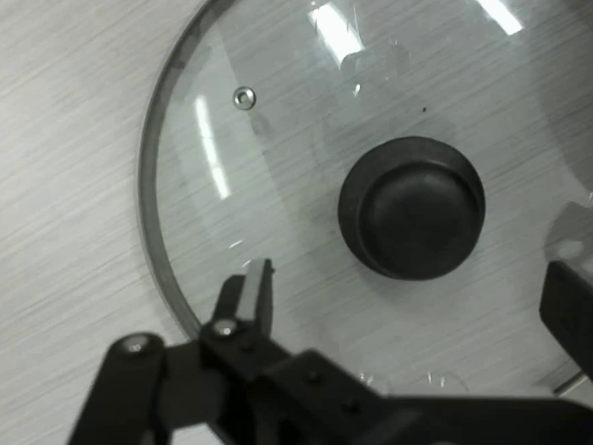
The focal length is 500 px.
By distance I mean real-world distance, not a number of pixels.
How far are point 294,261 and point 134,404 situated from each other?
0.523 feet

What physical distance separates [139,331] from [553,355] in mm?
213

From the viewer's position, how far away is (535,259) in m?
0.236

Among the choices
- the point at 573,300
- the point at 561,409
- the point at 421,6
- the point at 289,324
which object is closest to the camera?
the point at 561,409

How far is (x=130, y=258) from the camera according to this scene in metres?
0.254

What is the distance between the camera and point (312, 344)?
10.19 inches

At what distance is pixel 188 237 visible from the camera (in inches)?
9.79

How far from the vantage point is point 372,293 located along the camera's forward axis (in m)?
0.249

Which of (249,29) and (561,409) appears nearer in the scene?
(561,409)

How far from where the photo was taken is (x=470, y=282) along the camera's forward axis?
24.3 centimetres

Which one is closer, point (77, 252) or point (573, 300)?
point (573, 300)

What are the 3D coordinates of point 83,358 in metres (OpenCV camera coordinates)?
(-0.114, 0.073, 0.271)

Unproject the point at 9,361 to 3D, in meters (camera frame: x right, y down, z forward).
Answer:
(-0.155, 0.075, 0.275)

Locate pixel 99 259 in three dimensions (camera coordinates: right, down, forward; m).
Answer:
(-0.100, 0.019, 0.256)

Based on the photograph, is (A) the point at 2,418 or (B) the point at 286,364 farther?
(A) the point at 2,418

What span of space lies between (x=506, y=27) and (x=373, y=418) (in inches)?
7.57

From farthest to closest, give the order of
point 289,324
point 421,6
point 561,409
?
1. point 289,324
2. point 421,6
3. point 561,409

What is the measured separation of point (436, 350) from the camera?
25.4 centimetres

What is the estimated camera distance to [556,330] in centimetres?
15.0

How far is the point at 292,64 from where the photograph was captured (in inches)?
8.83

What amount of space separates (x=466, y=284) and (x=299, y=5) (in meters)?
0.153

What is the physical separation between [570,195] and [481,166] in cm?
4.4

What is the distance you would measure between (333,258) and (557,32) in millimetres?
142
